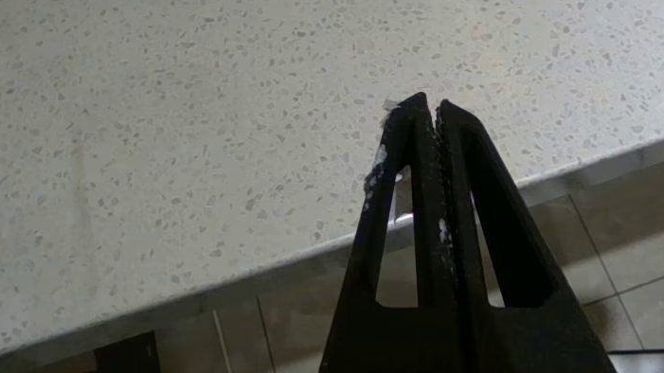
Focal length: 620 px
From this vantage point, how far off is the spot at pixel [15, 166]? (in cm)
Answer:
28.5 cm
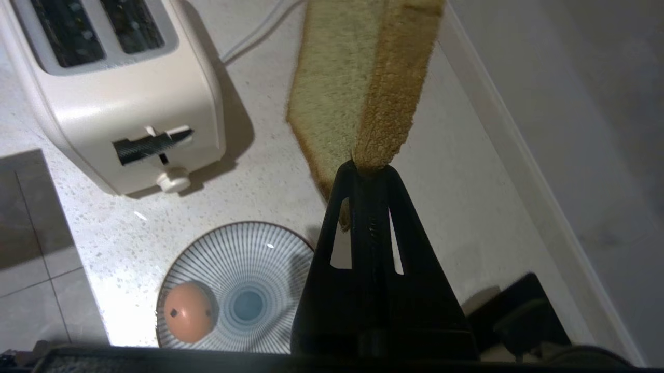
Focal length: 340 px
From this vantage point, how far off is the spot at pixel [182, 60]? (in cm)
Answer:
27.3 cm
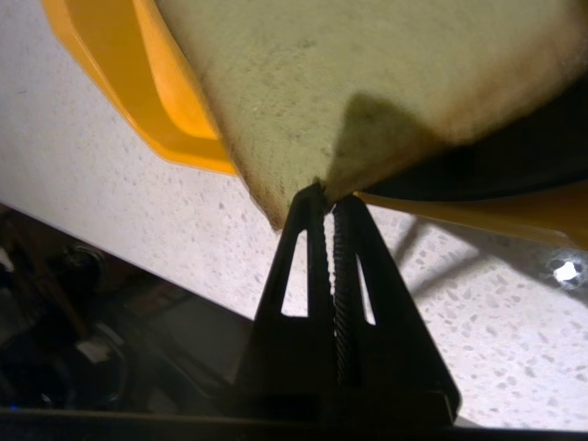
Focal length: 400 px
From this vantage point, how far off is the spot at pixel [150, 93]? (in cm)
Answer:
20.8 cm
